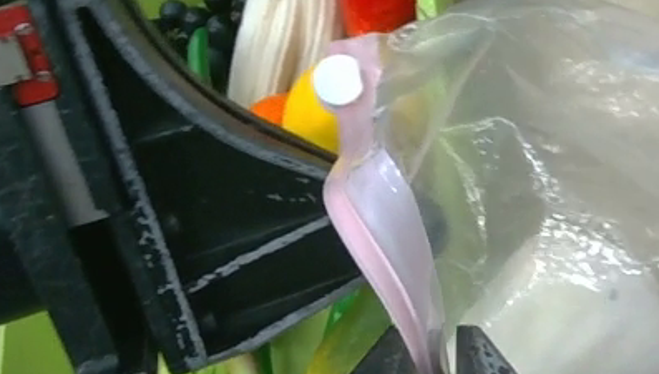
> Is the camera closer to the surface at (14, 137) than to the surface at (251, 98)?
yes
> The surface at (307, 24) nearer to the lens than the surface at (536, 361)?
no
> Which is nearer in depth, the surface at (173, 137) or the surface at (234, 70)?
surface at (173, 137)
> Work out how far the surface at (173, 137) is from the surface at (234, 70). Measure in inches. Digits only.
9.2
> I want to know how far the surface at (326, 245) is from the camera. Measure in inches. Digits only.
8.3
